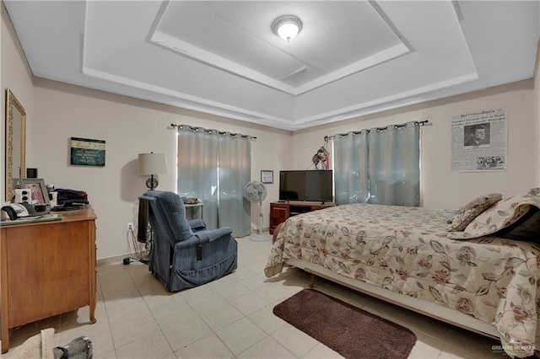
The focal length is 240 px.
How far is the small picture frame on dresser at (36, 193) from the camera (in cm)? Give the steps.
Endpoints: (18, 185), (46, 185)
True size ≈ 23.1 cm
Size in the image = 46 - 18 = 28 px
Depth = focal length × true size / size in the image = 240 × 23.1 / 28 = 198.0 cm
